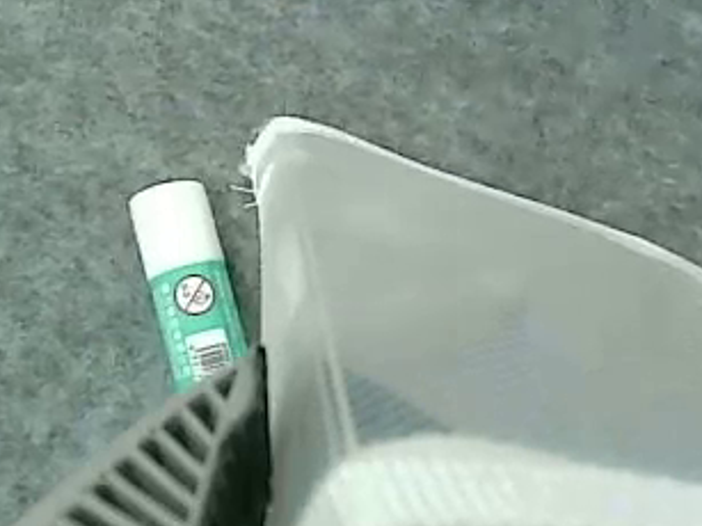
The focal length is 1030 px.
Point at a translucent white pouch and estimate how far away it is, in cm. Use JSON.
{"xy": [504, 373], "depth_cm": 27.3}
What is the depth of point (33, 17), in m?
0.309
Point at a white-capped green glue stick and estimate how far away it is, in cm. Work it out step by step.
Pixel: (172, 220)
Opposite edges: (152, 291), (224, 272)
Size in the image = sqrt((224 - 152)**2 + (291 - 272)**2) = 74 px
Real size ~ 2.0 cm
Depth = focal length * real size / size in the image = 1030 * 2.0 / 74 = 27.8 cm
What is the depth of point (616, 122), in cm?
35.3
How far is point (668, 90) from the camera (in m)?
0.364
